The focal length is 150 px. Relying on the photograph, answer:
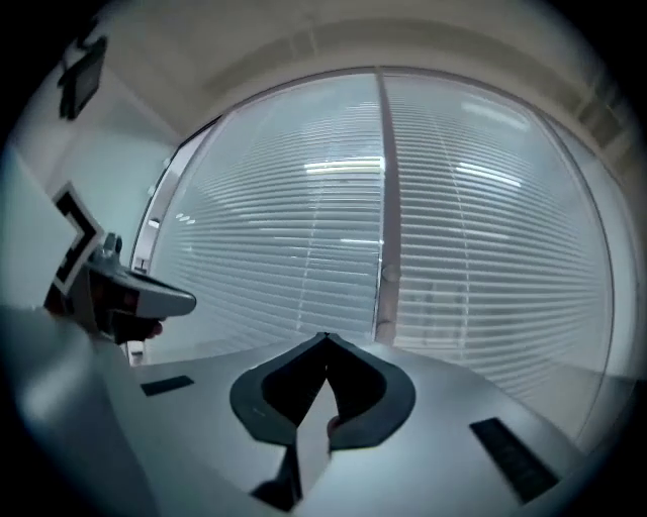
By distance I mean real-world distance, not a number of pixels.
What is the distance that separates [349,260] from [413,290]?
0.431 feet

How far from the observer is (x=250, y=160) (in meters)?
0.476

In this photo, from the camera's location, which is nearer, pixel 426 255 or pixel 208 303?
pixel 426 255

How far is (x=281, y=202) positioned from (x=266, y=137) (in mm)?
368

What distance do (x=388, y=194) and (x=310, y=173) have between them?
212mm

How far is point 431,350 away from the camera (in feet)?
0.685

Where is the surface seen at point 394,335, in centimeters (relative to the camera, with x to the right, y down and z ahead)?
(12.2, 13.6, 23.2)

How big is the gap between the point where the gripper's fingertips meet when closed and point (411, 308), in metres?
0.209

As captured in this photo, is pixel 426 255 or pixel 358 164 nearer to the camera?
pixel 426 255

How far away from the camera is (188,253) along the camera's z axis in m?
0.448

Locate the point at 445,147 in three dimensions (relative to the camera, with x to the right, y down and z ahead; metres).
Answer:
(0.325, -0.293, 0.291)

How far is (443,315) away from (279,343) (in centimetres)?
32.0

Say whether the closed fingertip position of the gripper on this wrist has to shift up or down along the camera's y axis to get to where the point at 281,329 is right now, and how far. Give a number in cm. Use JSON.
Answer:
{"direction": "down", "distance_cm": 9.9}

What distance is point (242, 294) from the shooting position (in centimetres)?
34.3

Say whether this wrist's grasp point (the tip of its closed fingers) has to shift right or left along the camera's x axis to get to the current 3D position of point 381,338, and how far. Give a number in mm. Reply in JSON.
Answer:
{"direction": "right", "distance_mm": 107}

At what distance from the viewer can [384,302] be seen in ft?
0.827

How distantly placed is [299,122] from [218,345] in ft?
2.573

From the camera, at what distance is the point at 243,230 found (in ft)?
1.286

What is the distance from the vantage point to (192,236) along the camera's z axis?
1.521 feet

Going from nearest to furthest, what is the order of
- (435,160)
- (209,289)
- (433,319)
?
1. (433,319)
2. (435,160)
3. (209,289)

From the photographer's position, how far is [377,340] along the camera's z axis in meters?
0.239

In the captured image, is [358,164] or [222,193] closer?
[358,164]

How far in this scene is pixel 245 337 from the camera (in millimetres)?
312

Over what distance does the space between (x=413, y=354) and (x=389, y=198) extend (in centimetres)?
30.3

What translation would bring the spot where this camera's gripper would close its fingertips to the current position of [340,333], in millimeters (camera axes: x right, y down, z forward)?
(37, 89, 156)

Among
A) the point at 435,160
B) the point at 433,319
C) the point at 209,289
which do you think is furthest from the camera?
the point at 209,289

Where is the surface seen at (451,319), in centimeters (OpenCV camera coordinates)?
(22.5, 11.1, 21.2)
